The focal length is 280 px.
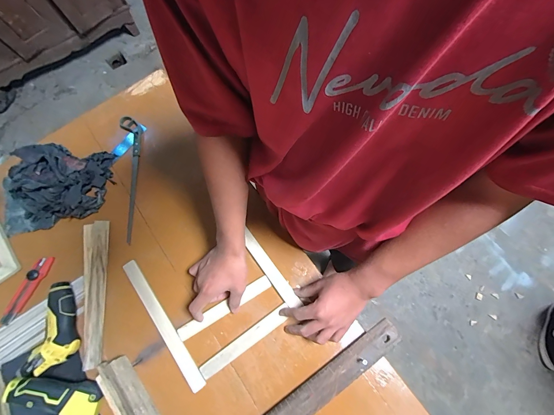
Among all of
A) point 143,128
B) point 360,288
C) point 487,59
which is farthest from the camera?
point 143,128

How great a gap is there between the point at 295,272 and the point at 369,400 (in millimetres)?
267

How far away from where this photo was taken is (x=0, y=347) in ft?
1.81

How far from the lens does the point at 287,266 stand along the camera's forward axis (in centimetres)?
60.1

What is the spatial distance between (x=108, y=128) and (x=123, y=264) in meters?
0.37

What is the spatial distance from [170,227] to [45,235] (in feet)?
0.93

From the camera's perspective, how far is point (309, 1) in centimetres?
19.1

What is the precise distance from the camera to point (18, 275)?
59.5 centimetres

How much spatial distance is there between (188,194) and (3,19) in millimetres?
1564

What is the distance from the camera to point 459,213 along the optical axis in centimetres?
36.2

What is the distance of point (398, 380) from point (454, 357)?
948mm

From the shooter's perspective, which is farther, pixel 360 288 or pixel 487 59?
pixel 360 288

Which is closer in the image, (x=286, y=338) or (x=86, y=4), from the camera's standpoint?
(x=286, y=338)

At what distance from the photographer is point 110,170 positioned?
67.8cm

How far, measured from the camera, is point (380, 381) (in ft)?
1.72

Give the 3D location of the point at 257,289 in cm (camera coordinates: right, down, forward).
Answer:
(-3.9, 17.0, 57.7)

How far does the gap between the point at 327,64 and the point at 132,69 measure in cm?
194.5

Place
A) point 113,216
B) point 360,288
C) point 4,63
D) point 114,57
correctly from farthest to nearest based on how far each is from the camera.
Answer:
point 114,57
point 4,63
point 113,216
point 360,288

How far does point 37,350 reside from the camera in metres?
0.52

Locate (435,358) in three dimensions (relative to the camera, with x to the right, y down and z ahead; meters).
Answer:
(0.695, 0.664, 1.221)

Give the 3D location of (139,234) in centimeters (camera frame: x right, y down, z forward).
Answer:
(-30.6, 6.1, 62.1)

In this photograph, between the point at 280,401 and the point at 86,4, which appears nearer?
the point at 280,401

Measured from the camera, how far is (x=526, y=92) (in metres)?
0.18
